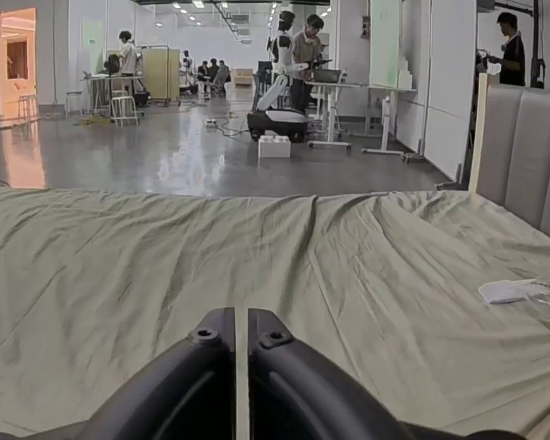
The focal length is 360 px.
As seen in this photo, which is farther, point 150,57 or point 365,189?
point 150,57

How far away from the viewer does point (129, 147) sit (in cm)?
389.0

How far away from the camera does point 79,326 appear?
0.46 metres

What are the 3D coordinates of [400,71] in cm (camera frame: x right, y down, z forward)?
(135.2, -150.8, 341.8)

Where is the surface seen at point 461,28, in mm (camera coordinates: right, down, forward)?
(1502, -1419, 2291)

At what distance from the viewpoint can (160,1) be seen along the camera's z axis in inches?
241.56

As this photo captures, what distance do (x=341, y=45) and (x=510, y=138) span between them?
5056 mm

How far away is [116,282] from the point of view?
0.58 metres

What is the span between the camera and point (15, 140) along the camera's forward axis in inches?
163.08

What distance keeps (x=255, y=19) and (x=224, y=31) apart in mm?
687

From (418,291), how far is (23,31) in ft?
26.55

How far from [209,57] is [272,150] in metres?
4.23

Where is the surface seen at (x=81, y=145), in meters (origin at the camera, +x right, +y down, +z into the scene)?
(-2.394, -0.860, 3.938)

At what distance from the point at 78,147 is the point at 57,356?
13.499 feet

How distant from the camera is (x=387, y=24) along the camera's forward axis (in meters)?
3.53

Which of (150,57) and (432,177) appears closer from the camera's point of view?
(432,177)

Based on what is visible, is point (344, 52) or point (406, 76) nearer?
point (406, 76)

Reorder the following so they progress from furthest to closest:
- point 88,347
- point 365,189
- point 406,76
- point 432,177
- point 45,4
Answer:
point 45,4 > point 406,76 > point 432,177 > point 365,189 > point 88,347

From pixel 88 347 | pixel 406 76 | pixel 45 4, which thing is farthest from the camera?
pixel 45 4

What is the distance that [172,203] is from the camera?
0.94 meters

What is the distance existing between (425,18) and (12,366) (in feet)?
12.74

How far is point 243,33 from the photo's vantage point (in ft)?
21.46

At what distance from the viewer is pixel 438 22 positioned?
8.950 ft
